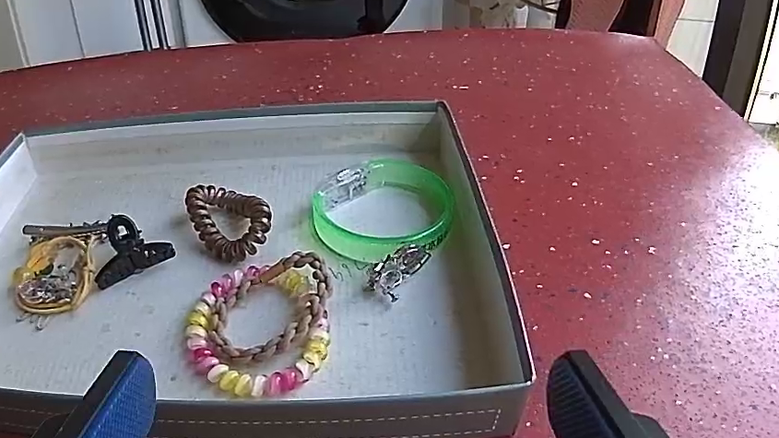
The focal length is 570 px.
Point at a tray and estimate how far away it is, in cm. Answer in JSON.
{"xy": [432, 367], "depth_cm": 22.7}
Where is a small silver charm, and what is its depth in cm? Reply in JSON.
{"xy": [386, 276], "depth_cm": 25.9}
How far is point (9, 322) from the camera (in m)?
0.251
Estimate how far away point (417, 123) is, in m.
0.349
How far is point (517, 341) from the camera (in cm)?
20.0
